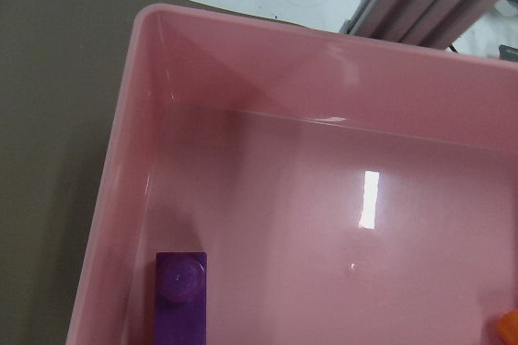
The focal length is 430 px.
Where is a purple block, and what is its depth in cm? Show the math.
Pixel: (181, 270)
Endpoints: (155, 325), (205, 325)
Apparent span = 205 − 155 = 50 px
Physical span ≈ 3.0 cm
Distance = focal length × physical span / apparent span = 430 × 3.0 / 50 = 25.8 cm
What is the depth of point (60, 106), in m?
0.32
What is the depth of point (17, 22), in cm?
33.7
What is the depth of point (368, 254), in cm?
30.9
